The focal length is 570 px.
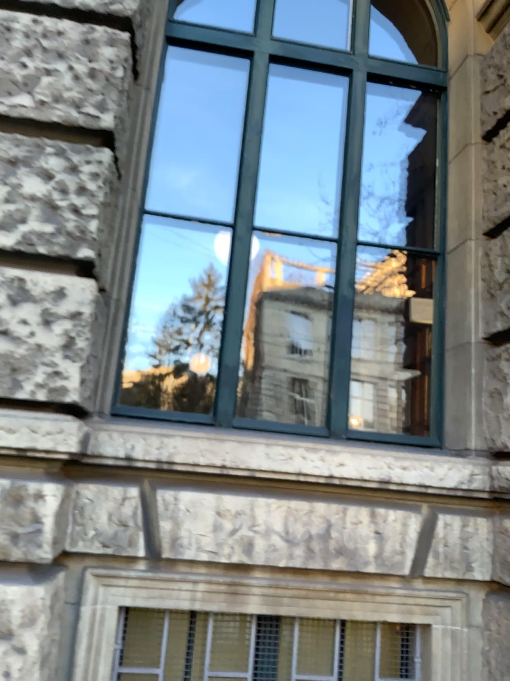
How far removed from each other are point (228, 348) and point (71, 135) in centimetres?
112

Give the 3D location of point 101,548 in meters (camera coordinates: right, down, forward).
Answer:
(-0.57, 0.81, 2.14)

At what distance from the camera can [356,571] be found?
2242 mm

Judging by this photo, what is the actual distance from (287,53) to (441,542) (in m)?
2.58

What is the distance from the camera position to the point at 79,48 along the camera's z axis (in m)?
2.20

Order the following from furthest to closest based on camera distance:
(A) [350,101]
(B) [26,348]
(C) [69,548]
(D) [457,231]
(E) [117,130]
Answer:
(A) [350,101]
(D) [457,231]
(E) [117,130]
(C) [69,548]
(B) [26,348]

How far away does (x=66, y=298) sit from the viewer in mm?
1991

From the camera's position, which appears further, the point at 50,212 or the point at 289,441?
the point at 289,441

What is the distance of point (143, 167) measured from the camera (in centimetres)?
266

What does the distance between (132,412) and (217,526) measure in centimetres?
60

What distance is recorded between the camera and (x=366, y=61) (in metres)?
3.12

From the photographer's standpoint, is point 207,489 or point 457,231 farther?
point 457,231

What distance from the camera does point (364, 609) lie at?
231 centimetres

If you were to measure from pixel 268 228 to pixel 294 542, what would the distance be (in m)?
1.52

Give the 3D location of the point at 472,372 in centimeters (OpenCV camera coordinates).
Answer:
(98, 18, 255)

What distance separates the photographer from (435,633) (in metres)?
2.30

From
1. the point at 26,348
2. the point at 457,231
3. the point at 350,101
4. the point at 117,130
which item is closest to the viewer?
the point at 26,348

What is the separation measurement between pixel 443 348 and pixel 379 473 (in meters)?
0.73

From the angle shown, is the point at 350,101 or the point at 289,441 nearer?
the point at 289,441

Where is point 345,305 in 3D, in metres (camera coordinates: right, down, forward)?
(0.45, -0.13, 2.80)

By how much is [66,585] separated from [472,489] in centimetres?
162

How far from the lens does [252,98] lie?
298 cm

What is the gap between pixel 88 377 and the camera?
2.25m
